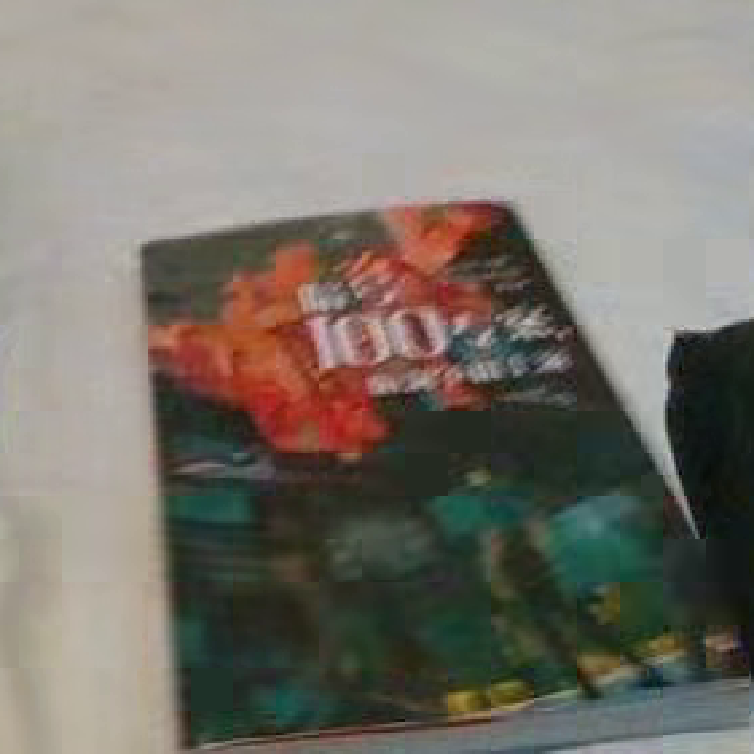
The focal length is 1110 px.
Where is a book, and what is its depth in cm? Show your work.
Location: (409, 473)
Edge pixels: (166, 504), (652, 463)
Apparent size = √((652 − 166)² + (504 − 463)²) = 488 px
True size ≈ 14.1 cm
Depth = focal length × true size / apparent size = 1110 × 14.1 / 488 = 32.1 cm
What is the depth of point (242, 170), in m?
0.483
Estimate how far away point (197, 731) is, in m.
0.261
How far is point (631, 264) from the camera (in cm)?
42.5
